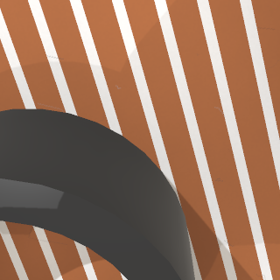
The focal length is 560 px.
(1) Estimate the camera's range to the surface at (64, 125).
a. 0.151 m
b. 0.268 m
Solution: a.
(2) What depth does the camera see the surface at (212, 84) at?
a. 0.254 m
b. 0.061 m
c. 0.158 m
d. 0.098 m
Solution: c.
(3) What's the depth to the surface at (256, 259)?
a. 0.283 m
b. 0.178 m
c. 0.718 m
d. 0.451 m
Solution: b.
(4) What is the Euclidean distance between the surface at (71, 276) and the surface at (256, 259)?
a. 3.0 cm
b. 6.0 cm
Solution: b.
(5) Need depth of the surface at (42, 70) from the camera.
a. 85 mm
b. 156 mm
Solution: b.
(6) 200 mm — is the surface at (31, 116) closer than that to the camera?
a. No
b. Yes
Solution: b.
